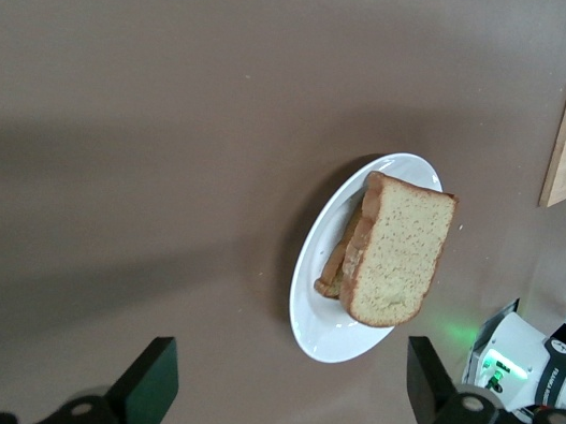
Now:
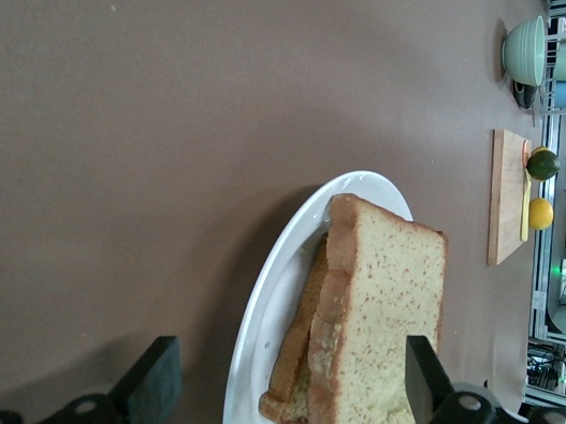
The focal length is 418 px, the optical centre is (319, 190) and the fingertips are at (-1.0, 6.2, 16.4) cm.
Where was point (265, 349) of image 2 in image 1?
[320, 255]
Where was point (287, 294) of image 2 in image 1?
[337, 224]
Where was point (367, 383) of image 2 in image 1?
[376, 285]
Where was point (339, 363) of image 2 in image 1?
[359, 271]
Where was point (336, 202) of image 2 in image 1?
[371, 176]
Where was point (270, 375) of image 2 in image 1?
[322, 269]
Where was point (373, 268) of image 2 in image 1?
[390, 220]
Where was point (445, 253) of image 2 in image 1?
[454, 211]
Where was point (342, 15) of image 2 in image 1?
[400, 29]
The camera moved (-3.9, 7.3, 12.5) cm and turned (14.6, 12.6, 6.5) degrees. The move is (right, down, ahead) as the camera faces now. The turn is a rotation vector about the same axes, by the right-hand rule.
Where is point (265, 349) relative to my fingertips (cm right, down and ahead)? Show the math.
In image 1: (320, 255)
Lens distortion: small
Corrected for the turn = (320, 255) rotated by (-14.6, -12.6, -6.5) degrees = (237, 379)
Parallax in y = 379 - 349 = 30 px
Pixels from centre = 379 - 190 = 189 px
Depth = (focal length × move down - pixels from centre × move ahead) / parallax = (418 × 7.3 - 189 × 12.5) / 30 = (3051.4 - 2362.5) / 30 = 688.9 / 30 = 23.0 cm
Right of the camera = (x - centre x) × depth / focal length = (265 - 319) × 23.0 / 418 = -3.0 cm
Down from the camera = (y - centre y) × depth / focal length = (349 - 190) × 23.0 / 418 = 8.7 cm
Offset = (right, down, depth) - fingertips = (-3.0, 8.7, 23.0) - (-1.0, 6.2, 16.4) = (-2.0, 2.5, 6.6) cm
Between the fingers? no
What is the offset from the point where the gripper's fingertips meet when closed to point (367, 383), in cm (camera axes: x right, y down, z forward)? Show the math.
In image 1: (376, 285)
Lens distortion: small
Corrected for the turn = (376, 285) rotated by (-14.6, -12.6, -6.5) degrees = (302, 403)
Parallax in x = 302 - 367 = -65 px
Pixels from centre = 302 - 319 = -17 px
Depth = (focal length × move right - pixels from centre × move ahead) / parallax = (418 × (-3.9) - (-17) × 12.5) / (-65) = (-1630.2 - (-212.5)) / (-65) = -1417.7 / (-65) = 21.8 cm
Right of the camera ≈ 2.6 cm
Down from the camera ≈ 10.2 cm
Offset = (right, down, depth) - fingertips = (2.6, 10.2, 21.8) - (-1.0, 6.2, 16.4) = (3.6, 4.0, 5.4) cm
Between the fingers? no
